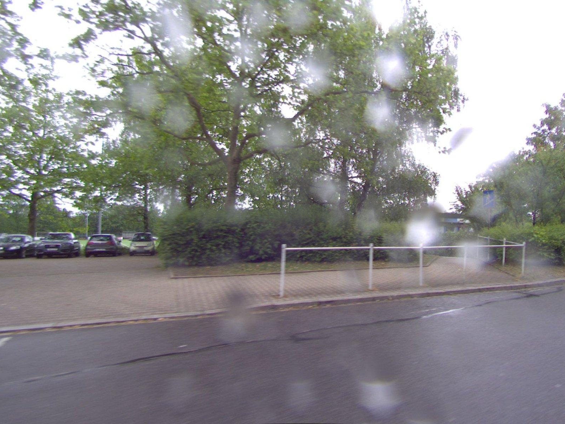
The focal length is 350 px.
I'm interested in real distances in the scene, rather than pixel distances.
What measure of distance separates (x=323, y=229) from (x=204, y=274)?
4272mm

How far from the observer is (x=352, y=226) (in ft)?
41.0

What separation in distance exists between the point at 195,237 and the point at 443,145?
7995 millimetres

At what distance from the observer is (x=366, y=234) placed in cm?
1178

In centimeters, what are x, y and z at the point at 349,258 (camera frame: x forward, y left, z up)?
(1170, -228, -151)

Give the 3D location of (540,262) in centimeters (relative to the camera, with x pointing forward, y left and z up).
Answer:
(1092, -853, -161)

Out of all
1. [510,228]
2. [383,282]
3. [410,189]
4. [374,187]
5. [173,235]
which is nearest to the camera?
[383,282]

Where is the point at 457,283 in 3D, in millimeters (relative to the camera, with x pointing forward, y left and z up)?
(8244, -4286, -1693)

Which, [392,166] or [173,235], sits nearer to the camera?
[173,235]

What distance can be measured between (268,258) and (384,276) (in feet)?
13.9

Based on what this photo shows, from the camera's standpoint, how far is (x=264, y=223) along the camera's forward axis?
11.6 m

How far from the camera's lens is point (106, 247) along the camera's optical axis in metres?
22.7

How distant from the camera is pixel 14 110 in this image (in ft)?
76.6

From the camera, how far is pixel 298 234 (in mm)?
11886

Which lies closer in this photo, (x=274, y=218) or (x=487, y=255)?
(x=274, y=218)

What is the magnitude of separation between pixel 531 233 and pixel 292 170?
37.5 feet

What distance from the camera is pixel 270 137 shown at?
16362mm

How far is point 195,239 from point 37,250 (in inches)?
627

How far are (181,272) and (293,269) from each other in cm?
319

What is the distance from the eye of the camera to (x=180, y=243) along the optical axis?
1067 centimetres

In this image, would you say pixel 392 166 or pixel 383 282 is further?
pixel 392 166

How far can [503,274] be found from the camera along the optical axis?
9.38m

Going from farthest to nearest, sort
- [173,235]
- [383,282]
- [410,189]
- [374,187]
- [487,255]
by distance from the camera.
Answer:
[374,187] → [410,189] → [487,255] → [173,235] → [383,282]
